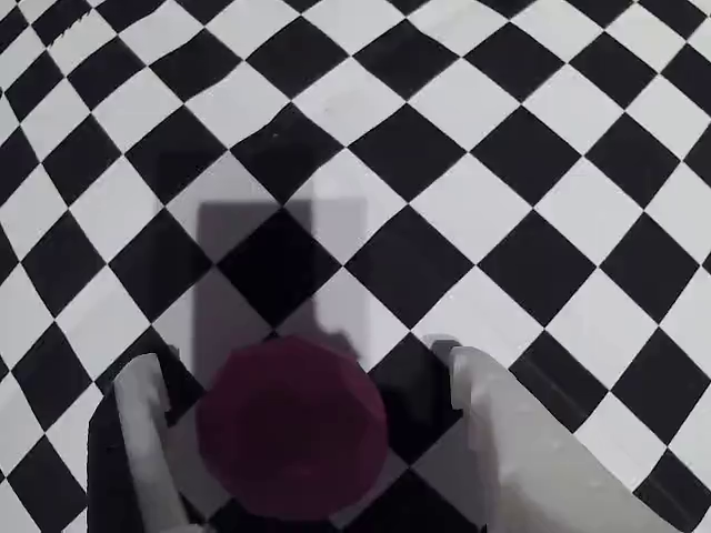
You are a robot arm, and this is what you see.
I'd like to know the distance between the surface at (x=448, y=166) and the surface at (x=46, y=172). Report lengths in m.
0.108 m

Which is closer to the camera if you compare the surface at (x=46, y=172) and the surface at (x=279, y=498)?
the surface at (x=279, y=498)

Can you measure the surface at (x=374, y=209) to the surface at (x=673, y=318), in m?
0.074 m

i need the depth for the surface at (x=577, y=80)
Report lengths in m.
0.148 m

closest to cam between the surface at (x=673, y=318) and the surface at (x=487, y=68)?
the surface at (x=673, y=318)

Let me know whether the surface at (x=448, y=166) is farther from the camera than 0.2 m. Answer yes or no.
no

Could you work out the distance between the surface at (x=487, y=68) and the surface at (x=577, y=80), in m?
0.024 m

